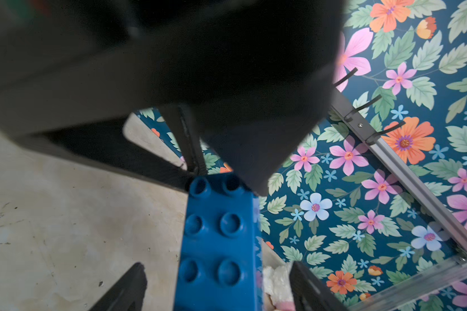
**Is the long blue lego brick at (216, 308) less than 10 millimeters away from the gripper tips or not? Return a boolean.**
False

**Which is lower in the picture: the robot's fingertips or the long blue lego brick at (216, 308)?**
The long blue lego brick at (216, 308)

